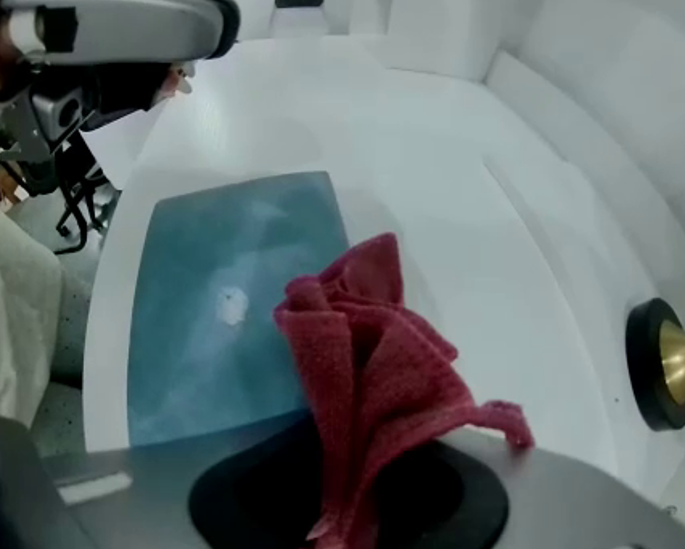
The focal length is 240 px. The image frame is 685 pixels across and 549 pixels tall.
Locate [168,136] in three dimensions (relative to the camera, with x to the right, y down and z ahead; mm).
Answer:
(-209, -167, 239)

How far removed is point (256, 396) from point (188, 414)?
0.135 ft

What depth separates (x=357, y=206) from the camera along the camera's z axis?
0.627 feet

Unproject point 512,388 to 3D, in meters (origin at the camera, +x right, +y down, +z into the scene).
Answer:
(0.112, 0.075, 0.130)

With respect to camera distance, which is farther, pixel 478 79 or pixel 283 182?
pixel 478 79

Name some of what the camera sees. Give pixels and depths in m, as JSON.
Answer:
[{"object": "blue notebook", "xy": [216, 321], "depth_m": 0.137}, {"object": "red cloth", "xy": [369, 369], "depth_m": 0.089}, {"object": "white counter", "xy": [481, 160], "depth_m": 0.243}]

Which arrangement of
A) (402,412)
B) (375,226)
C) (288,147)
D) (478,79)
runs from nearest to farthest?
(402,412) < (375,226) < (288,147) < (478,79)

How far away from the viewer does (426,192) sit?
0.21 meters

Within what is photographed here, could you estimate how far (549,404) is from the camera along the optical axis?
0.12 m

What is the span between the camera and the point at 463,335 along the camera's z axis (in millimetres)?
147

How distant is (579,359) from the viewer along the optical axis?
0.451 ft

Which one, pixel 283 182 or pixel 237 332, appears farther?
pixel 283 182

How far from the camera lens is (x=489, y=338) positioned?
146 millimetres

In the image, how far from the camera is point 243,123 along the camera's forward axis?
24.8 centimetres

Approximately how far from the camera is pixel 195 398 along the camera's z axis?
116 millimetres

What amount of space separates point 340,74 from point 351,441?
1.508ft

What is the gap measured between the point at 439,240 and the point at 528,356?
0.359 ft

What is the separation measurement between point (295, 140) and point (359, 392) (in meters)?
0.24
